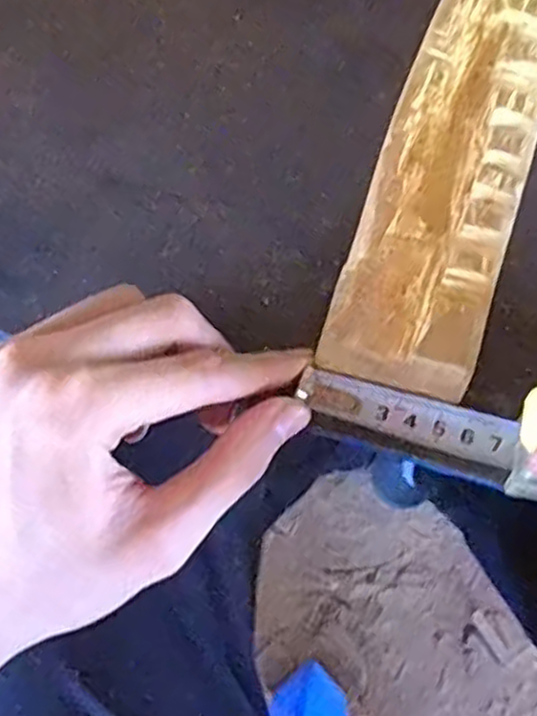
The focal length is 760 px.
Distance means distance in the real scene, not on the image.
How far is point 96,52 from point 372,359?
0.203m

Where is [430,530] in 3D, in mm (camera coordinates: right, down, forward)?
(207, 218, 978)

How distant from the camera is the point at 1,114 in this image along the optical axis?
1.108 ft

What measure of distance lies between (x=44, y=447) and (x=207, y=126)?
0.167m

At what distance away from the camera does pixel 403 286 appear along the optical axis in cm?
24.7

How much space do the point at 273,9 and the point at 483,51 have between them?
11.4 cm

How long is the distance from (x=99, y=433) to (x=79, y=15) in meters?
0.216

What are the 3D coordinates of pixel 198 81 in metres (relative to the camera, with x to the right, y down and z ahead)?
(-0.032, -0.124, 0.336)

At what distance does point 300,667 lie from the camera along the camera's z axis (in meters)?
0.933

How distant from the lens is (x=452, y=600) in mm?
953

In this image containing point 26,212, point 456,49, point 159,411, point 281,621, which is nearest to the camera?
point 159,411

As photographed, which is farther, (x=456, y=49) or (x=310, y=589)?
(x=310, y=589)

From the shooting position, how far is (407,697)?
3.035ft

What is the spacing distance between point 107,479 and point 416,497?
719mm

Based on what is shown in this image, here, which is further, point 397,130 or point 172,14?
point 172,14

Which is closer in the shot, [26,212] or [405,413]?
[405,413]

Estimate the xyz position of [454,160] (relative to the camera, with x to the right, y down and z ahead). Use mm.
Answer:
(66, -70, 263)

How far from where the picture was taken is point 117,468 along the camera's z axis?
24.1 centimetres

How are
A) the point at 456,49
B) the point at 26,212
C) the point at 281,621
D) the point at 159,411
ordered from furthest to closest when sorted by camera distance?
the point at 281,621 > the point at 26,212 > the point at 456,49 > the point at 159,411

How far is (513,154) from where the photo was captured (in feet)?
0.823

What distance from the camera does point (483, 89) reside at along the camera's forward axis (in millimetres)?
271

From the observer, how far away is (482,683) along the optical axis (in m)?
0.911

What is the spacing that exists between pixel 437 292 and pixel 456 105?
77 millimetres
